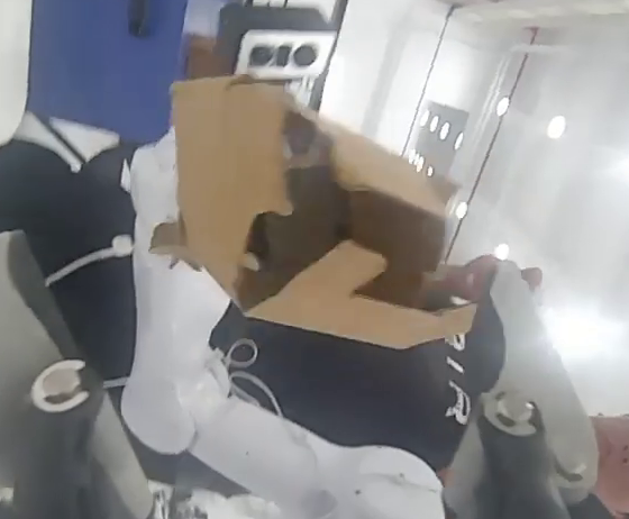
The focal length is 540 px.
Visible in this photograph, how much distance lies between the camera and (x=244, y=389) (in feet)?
2.392

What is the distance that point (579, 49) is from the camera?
6.463 meters

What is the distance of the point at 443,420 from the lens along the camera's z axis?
0.824m

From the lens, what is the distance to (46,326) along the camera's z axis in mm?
96

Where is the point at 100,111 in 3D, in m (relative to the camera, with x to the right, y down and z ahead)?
(-0.282, -0.195, 0.698)

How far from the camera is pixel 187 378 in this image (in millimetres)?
620

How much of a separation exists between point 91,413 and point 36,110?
718 millimetres

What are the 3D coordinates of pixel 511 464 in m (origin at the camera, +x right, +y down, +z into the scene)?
(0.030, 0.032, 0.082)

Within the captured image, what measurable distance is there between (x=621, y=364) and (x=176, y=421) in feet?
17.627

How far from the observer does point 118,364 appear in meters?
0.742

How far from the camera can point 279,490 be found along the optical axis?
59.8cm

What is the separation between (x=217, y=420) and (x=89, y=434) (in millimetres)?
572

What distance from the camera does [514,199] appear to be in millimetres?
7036

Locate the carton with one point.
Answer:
(274, 208)

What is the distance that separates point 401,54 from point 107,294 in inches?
301.37
